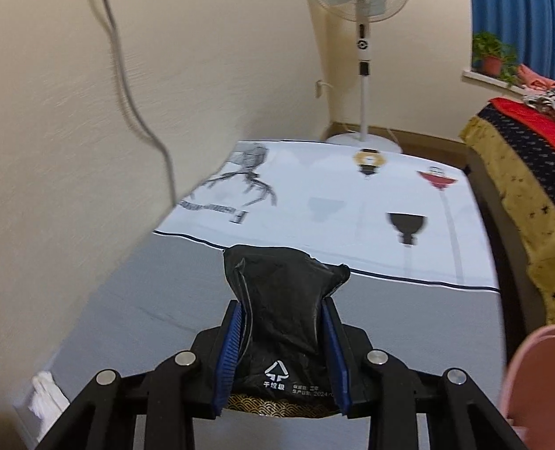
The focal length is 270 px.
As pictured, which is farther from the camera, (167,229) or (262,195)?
(262,195)

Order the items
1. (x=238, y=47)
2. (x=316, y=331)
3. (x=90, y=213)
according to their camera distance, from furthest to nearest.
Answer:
(x=238, y=47) > (x=90, y=213) > (x=316, y=331)

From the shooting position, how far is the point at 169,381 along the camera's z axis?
62 mm

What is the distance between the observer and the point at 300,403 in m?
0.09

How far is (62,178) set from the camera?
0.23 m

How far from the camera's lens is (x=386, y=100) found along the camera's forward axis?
128.7 cm

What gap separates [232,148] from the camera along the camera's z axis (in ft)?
1.89

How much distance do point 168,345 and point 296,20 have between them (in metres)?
1.03

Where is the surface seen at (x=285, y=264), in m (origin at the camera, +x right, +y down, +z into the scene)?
(0.004, 0.019, 0.134)

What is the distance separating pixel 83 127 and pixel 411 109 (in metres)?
1.50

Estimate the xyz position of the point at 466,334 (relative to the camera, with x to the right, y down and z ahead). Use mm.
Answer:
(187, 105, 205)

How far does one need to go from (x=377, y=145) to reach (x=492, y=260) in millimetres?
1100

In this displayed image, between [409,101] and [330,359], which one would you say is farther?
[409,101]

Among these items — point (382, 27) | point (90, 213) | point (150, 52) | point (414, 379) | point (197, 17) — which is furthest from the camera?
point (382, 27)

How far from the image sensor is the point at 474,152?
0.83 meters

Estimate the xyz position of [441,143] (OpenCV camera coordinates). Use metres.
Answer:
(0.931, -0.482, 1.296)

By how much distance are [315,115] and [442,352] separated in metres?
1.16

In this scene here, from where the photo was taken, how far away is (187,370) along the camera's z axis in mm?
67

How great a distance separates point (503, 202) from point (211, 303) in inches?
30.33

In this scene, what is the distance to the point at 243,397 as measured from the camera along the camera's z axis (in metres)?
0.09

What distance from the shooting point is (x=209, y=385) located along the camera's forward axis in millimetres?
64

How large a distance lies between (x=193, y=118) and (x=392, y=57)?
122.4 cm
